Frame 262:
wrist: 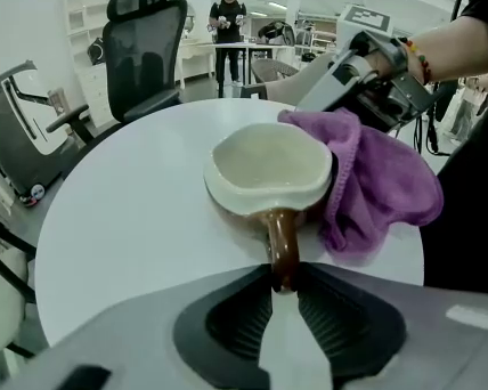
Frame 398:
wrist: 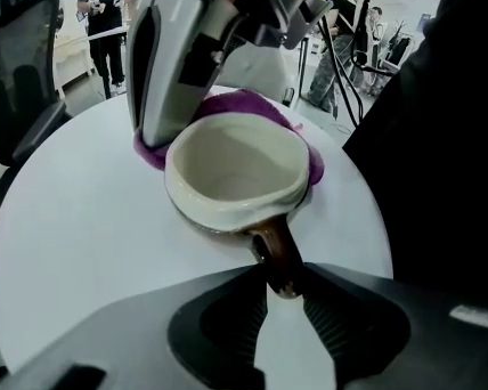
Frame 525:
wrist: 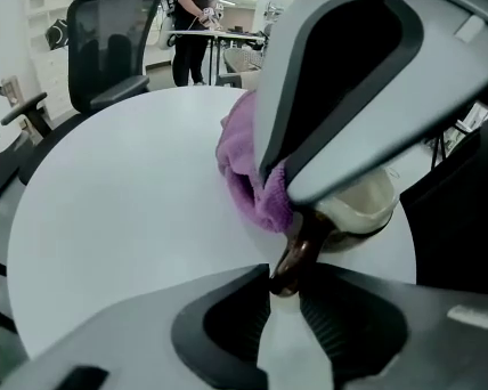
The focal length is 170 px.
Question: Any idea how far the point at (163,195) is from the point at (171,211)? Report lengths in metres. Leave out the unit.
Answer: 0.022

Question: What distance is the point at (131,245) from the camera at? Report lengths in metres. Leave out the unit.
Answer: 0.141

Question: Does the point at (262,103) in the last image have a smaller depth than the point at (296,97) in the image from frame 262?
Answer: Yes.

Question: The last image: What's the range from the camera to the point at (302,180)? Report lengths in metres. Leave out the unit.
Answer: 0.076

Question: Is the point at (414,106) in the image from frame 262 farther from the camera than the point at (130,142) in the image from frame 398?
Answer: No.

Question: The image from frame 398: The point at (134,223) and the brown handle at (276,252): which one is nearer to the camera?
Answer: brown handle at (276,252)

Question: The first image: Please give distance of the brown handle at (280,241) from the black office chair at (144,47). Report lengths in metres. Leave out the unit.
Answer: 1.018

